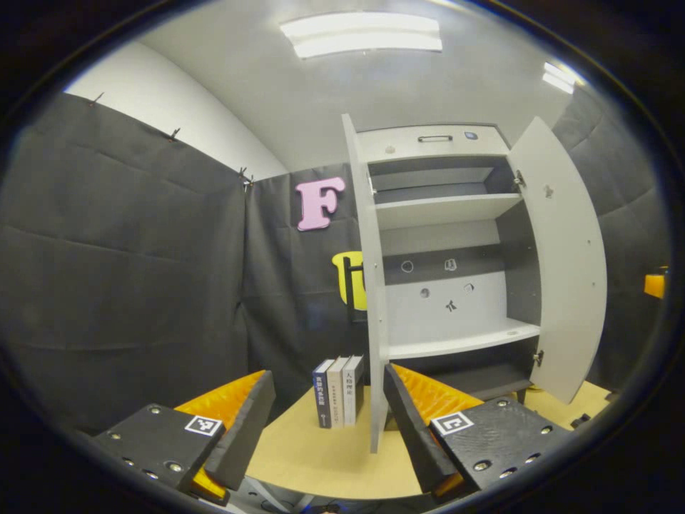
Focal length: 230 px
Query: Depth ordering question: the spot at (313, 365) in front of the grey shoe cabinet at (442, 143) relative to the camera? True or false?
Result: False
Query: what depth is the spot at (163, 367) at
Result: 63.0 centimeters
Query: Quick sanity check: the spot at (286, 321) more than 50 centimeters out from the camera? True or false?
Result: True
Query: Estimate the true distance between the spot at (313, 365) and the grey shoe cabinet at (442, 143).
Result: 126.7 centimeters
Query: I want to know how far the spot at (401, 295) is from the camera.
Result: 79.3 centimeters
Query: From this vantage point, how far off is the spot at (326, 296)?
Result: 114.3 centimeters
